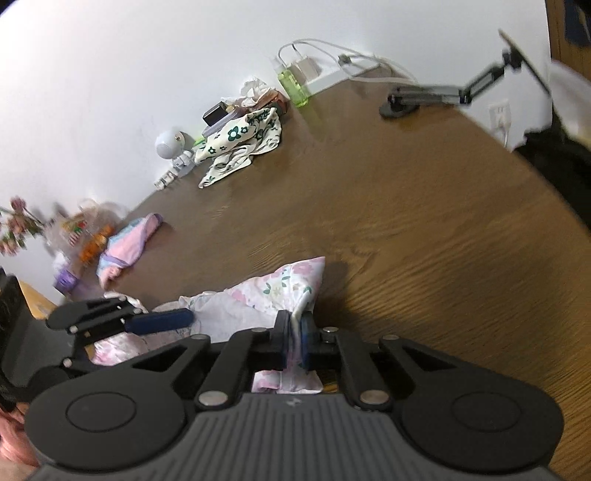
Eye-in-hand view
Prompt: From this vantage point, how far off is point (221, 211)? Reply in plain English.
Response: Point (221, 211) sits about 15.7 inches away.

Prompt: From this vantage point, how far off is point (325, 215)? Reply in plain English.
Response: Estimated at 10.5 inches.

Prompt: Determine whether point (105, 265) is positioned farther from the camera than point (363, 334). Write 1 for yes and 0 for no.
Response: 1

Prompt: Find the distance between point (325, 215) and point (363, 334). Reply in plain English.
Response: Somewhere around 5.1 inches.

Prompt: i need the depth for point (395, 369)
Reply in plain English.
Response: Around 2.9 inches.

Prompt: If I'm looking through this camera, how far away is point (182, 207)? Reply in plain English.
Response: The depth is 20.2 inches.

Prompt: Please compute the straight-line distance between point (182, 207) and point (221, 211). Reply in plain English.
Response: It's about 6.5 inches.

